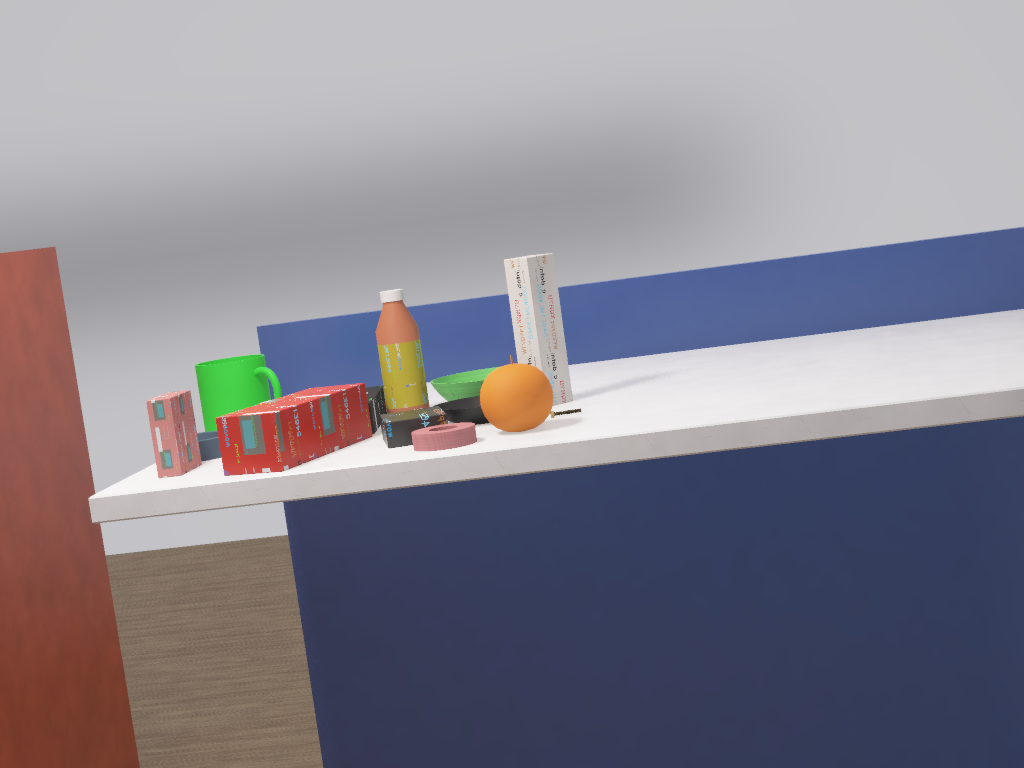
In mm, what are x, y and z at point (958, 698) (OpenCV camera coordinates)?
(661, 465, 2675)

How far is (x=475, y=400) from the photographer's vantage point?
220.3 cm

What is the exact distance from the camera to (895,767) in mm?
2699

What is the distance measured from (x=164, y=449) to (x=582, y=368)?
30.21 inches

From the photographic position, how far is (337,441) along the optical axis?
81.34 inches

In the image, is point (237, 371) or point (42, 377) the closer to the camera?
point (237, 371)

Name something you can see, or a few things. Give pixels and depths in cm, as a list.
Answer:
- mug (233, 386): 229.6 cm

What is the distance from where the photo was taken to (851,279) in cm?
262.1

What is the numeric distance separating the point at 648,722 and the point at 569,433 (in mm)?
931

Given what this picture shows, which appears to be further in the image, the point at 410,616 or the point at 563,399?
the point at 410,616

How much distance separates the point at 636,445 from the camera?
6.168ft

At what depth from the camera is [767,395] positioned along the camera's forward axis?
2.030 m

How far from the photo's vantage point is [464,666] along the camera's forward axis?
276.2 centimetres

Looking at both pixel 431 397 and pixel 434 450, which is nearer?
pixel 434 450

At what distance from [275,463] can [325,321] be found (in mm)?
794

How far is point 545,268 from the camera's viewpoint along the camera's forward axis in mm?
2200

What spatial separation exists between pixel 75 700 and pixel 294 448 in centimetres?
87.6

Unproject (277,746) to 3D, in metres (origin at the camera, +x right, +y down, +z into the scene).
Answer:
(-0.525, 0.811, 4.045)
